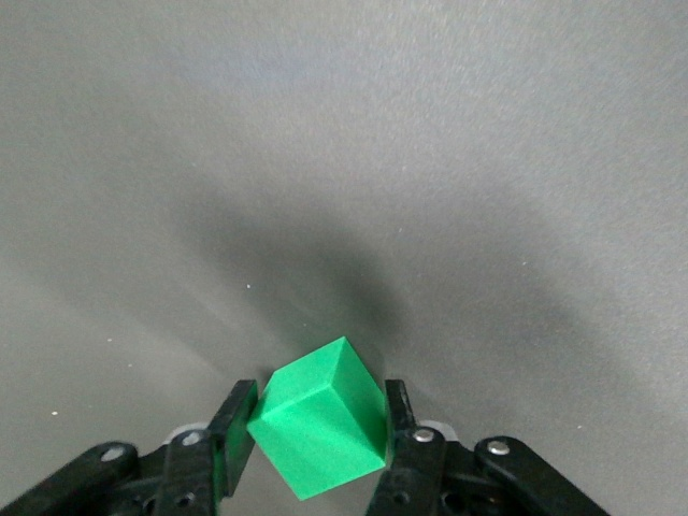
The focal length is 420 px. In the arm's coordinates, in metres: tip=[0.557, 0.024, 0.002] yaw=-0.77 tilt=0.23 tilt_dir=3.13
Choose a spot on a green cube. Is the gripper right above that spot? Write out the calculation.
Green cube: pixel (316, 424)
Where the gripper would land: (321, 420)
Gap right in the picture ≈ 0.005 m
Gap up in the picture ≈ 0.018 m
Picture right, in the arm's axes = (cos(yaw), sin(yaw)) = (cos(-0.77), sin(-0.77)) = (0.718, -0.696)
Picture up, in the arm's axes = (-sin(yaw), cos(yaw)) = (0.696, 0.718)
Move = gap right * picture right + gap up * picture up = 0.005 * (0.718, -0.696) + 0.018 * (0.696, 0.718) = (0.016, 0.009) m
Target = tip + move = (0.557, 0.024) + (0.016, 0.009) = (0.573, 0.033) m
Distance to move = sqrt(0.016^2 + 0.009^2) = 0.018 m
Lined up (within 0.02 m)? 0.018 < 0.02, so yes
